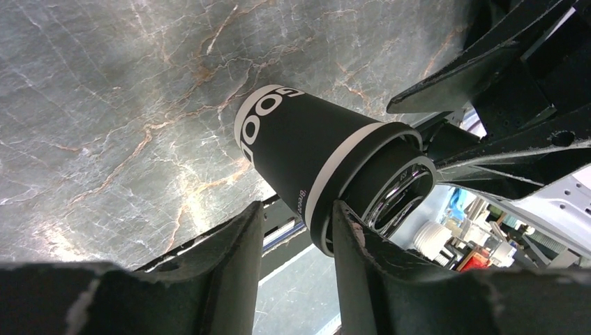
depth of pixel <178, 211>: 23 cm.
pixel <192, 42> range from camera: 17 cm.
depth of pixel <113, 250>: 21 cm.
range to pixel <354, 94>: 30 cm.
camera-to-pixel <324, 155> distance: 15 cm.
